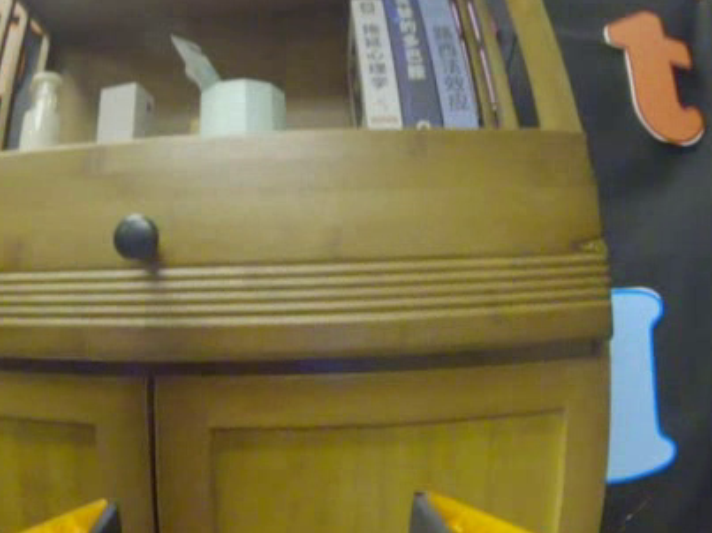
From the camera, how far is point (x=463, y=315)? Answer: approx. 12.1 inches
Estimate the camera's range to point (x=338, y=152). Answer: approx. 12.7 inches
Point (x=704, y=71) from point (x=124, y=334), distance? Answer: approx. 43.2 inches
